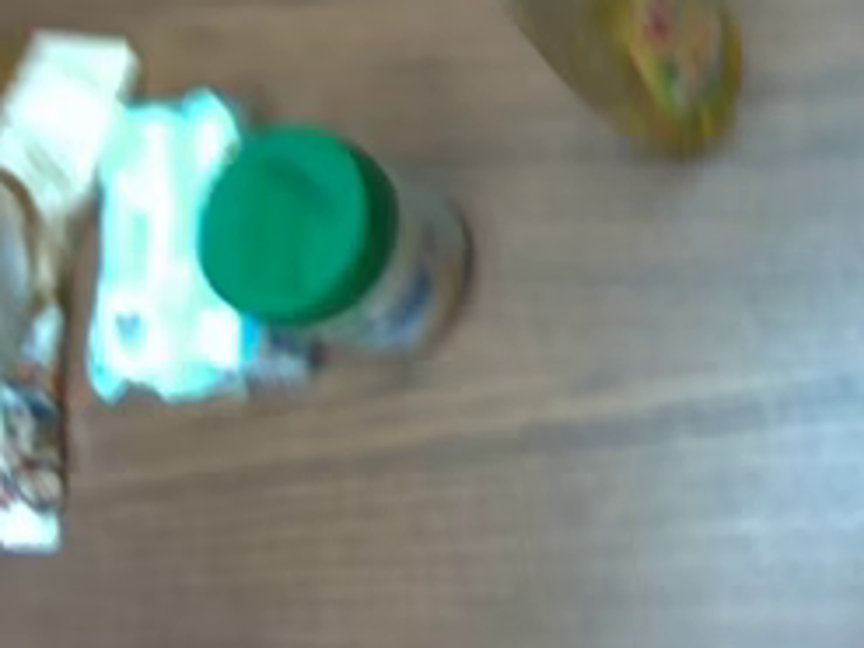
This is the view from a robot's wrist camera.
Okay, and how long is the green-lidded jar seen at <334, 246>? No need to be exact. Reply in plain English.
It's about 10 centimeters long.
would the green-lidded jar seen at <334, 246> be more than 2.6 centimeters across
Yes.
